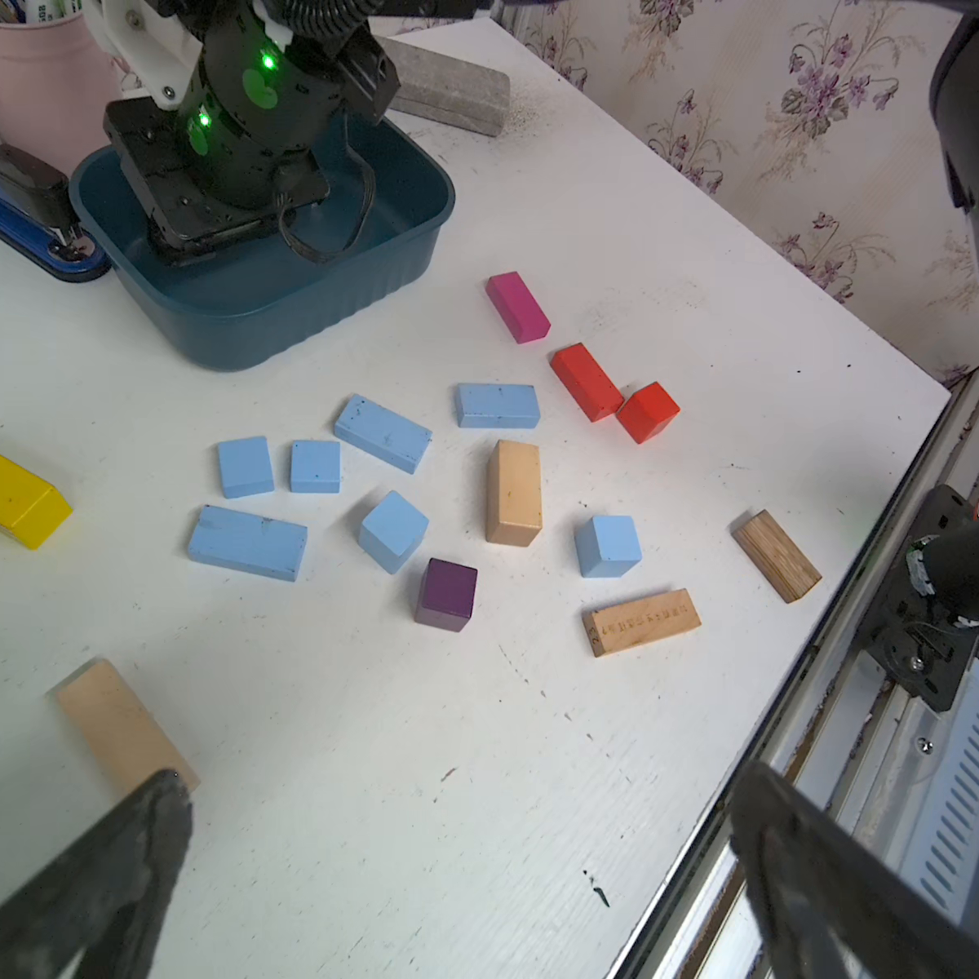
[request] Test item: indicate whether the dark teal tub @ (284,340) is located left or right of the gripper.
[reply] left
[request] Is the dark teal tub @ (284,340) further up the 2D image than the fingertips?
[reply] yes
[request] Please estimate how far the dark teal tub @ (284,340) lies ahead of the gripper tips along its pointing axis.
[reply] 0.319 meters
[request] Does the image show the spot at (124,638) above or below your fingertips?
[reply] above
